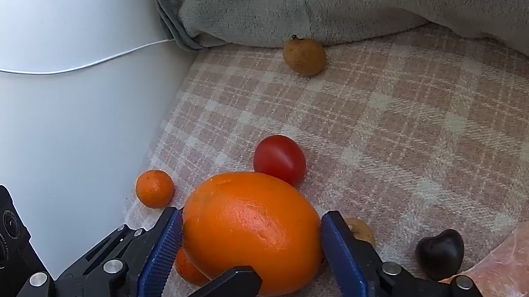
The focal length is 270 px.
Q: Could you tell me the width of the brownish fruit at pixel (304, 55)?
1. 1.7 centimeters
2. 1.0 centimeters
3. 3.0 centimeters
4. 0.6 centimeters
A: 3
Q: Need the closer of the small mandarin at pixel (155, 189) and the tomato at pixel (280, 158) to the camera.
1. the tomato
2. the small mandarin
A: 1
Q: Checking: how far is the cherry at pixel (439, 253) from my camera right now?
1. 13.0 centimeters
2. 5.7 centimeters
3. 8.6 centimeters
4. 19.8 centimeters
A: 3
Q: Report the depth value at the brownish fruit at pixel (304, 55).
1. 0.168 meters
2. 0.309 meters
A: 1
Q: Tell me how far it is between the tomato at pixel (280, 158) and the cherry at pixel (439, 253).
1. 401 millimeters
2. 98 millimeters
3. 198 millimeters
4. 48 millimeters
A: 2
